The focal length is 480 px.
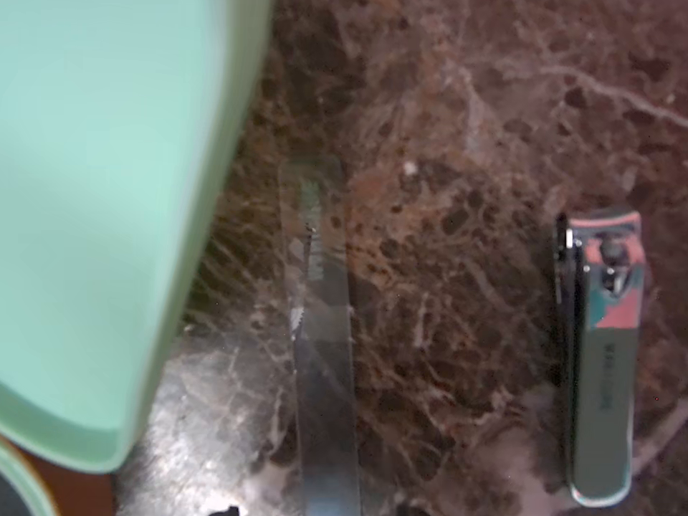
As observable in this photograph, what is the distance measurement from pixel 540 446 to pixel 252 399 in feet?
0.205

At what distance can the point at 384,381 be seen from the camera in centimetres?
10.5

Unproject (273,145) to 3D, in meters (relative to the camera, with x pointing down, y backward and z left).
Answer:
(-0.022, -0.099, 0.015)

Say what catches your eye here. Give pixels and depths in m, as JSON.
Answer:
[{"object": "small clipper", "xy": [600, 358], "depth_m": 0.094}, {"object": "slim metal file", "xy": [325, 400], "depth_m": 0.105}]

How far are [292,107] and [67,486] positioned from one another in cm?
8.4

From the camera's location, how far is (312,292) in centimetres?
10.2

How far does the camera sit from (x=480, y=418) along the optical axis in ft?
0.345

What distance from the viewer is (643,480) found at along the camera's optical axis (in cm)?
10.7

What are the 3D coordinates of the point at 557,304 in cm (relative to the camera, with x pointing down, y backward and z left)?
(0.9, -10.2, -4.3)

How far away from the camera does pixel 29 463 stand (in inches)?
3.43

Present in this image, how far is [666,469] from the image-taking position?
0.106 m

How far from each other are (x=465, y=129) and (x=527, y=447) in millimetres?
64

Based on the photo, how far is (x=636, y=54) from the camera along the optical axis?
0.097 metres

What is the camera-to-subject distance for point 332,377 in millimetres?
104

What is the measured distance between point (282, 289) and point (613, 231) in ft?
0.210
